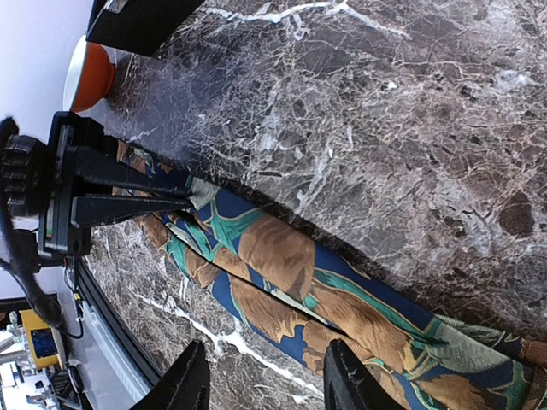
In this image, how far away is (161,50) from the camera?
25.8 centimetres

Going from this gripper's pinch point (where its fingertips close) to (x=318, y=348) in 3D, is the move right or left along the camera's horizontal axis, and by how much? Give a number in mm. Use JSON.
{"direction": "right", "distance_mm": 27}

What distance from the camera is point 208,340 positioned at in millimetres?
208

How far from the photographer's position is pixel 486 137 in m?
0.092

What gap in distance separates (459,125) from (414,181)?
0.031 m

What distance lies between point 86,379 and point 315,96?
791mm

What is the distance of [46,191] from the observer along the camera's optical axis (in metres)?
0.149

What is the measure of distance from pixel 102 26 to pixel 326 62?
0.213 m

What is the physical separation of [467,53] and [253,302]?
0.561ft

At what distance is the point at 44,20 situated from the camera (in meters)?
0.492

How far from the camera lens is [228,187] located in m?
0.189

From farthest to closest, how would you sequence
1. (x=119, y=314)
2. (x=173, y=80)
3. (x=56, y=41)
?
(x=56, y=41) → (x=119, y=314) → (x=173, y=80)

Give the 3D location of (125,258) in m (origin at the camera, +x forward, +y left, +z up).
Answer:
(0.307, 0.161, -0.061)

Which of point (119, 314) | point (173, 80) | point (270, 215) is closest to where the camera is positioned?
point (270, 215)

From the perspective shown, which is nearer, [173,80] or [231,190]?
[231,190]

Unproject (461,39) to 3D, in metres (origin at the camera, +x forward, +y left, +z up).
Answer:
(0.094, -0.086, 0.073)

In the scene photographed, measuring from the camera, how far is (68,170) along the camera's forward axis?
6.09 inches

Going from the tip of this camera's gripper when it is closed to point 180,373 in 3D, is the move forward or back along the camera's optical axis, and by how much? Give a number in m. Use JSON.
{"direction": "back", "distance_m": 0.024}

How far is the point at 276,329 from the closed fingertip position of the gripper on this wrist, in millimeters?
61

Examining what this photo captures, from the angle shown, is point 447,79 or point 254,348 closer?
point 447,79

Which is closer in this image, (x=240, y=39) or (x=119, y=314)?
(x=240, y=39)

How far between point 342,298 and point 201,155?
14.0 centimetres

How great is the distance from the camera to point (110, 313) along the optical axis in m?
0.357

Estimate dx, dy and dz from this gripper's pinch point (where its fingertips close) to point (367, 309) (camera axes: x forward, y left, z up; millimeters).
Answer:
(24, -44, 6)

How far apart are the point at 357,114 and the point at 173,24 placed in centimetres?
21.0

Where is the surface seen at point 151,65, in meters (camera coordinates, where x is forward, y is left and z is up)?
(0.269, 0.120, 0.148)

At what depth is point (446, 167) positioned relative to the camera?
10.4cm
